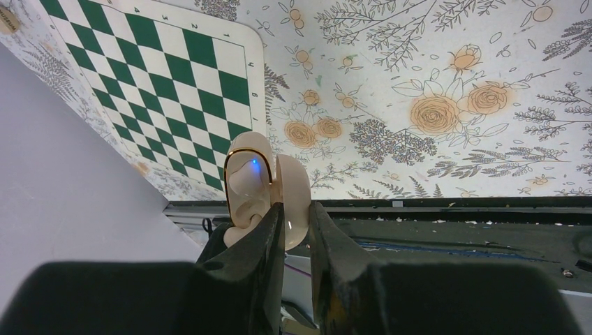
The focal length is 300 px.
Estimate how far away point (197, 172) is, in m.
0.53
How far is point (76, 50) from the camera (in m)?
0.42
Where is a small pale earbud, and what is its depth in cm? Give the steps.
Location: (245, 183)
Endpoints: (228, 181), (260, 176)
Size in the image = sqrt((260 - 228)^2 + (181 - 176)^2) = 32 px
Real size ≈ 1.6 cm
Distance = focal length * real size / size in the image = 300 * 1.6 / 32 = 15.0 cm
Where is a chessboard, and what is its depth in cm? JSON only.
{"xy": [169, 61], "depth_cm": 35.4}
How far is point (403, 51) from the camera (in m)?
0.23
